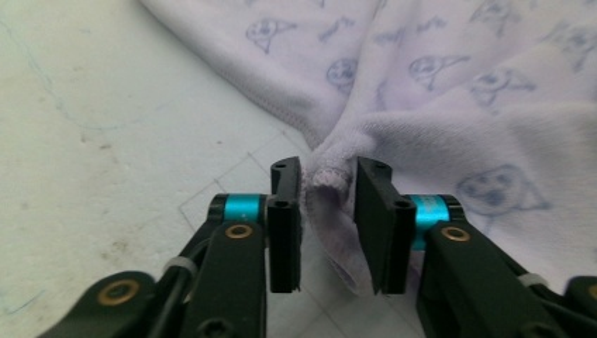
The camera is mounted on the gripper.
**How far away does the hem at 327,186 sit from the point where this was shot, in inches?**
4 inches

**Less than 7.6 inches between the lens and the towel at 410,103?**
yes

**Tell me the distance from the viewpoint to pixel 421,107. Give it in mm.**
144 millimetres

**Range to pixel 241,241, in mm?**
67 millimetres

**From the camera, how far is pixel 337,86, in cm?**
16 centimetres

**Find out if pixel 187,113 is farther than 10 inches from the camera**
no

